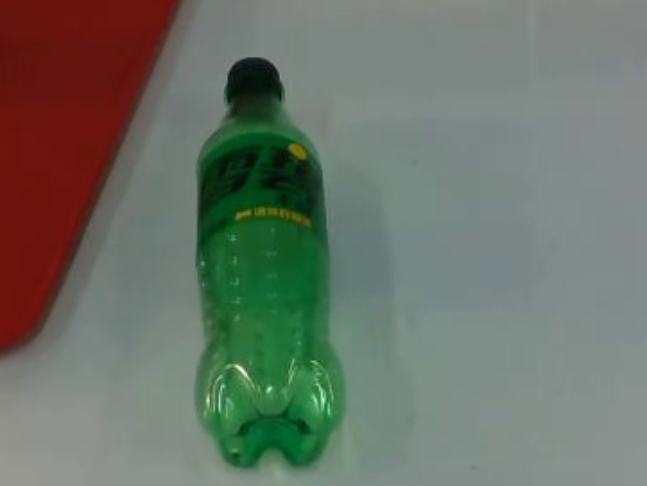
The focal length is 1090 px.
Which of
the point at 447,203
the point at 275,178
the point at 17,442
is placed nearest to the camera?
the point at 17,442

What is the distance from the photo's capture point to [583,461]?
45.7 cm

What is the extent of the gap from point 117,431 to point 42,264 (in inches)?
4.36

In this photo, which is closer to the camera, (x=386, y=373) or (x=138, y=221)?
(x=386, y=373)

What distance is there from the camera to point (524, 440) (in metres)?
0.47

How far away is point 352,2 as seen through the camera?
0.71 meters

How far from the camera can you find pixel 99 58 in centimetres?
66.4

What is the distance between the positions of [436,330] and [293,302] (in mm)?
83

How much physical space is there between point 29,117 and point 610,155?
12.64 inches

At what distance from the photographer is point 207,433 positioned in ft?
1.47

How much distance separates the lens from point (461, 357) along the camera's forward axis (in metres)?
0.50

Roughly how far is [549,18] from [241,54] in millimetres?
190

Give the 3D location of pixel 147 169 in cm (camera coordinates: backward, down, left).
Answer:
(-59.6, -4.0, 9.5)

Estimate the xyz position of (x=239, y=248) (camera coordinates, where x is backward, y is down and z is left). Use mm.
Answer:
(-476, 2, 37)

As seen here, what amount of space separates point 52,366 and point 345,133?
21.5 cm

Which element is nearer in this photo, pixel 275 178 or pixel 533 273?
pixel 275 178

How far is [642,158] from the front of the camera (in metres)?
0.60

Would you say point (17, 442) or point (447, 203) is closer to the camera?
point (17, 442)

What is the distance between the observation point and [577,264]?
540 mm

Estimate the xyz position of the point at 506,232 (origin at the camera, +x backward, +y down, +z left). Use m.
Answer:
(-0.557, -0.005, -0.092)

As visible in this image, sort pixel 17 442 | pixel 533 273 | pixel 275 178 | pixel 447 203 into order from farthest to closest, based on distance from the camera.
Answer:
pixel 447 203 → pixel 533 273 → pixel 275 178 → pixel 17 442

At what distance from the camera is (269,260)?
0.47 meters

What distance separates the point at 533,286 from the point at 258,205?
0.14m
